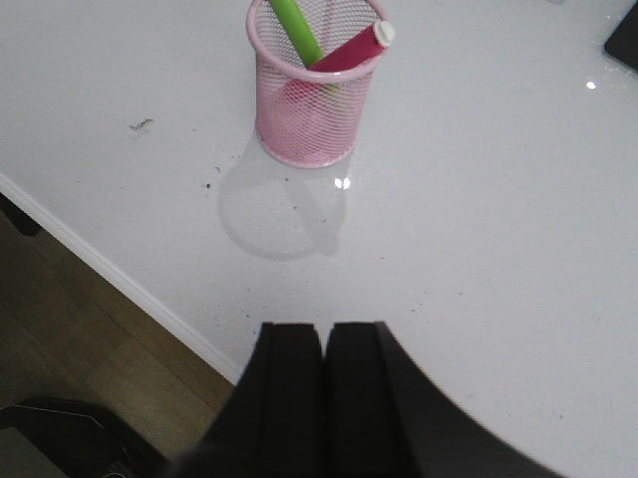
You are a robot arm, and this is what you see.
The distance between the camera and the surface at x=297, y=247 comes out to 34.4 cm.
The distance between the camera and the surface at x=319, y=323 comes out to 32.1 cm.
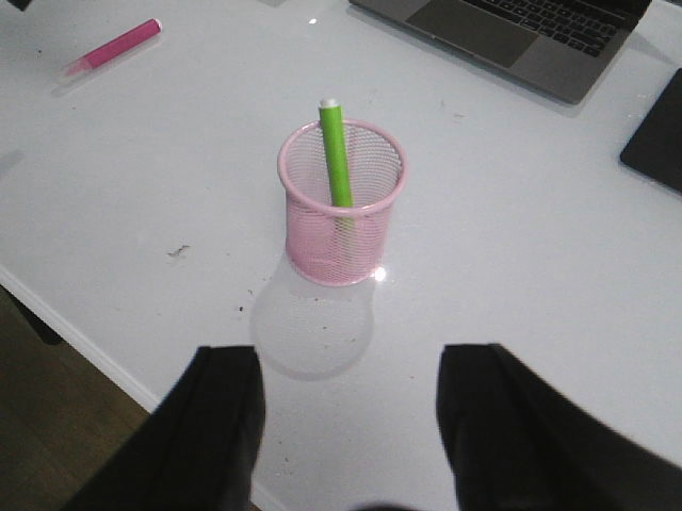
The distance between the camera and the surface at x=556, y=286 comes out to 43.1 cm.
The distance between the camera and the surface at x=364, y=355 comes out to 38.5 cm.
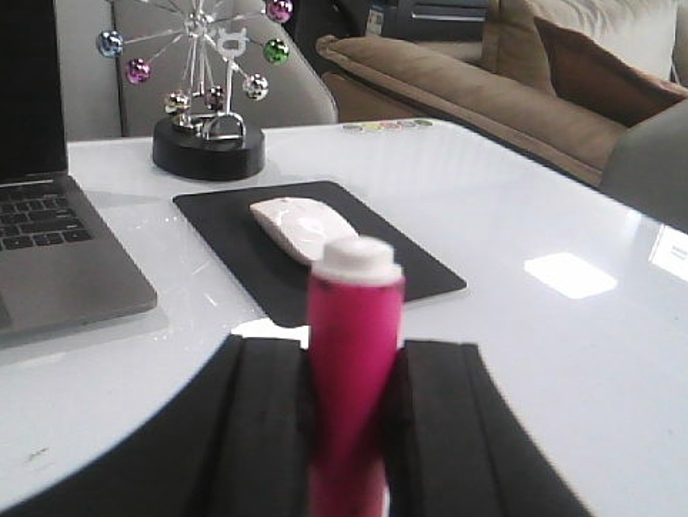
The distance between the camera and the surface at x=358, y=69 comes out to 165.7 cm.
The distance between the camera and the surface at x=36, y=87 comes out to 55.3 cm.
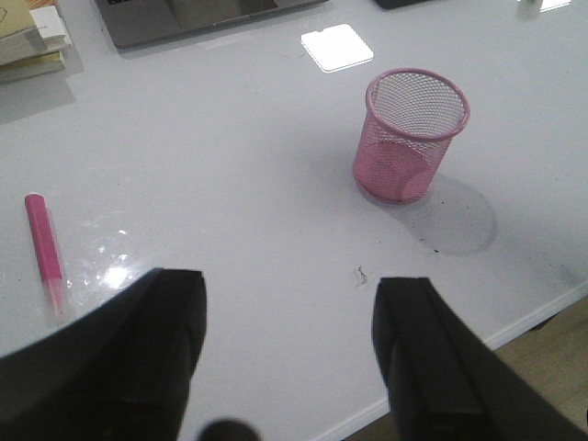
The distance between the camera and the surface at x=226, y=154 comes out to 47.2 cm.
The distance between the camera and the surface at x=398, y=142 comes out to 37.6 cm.
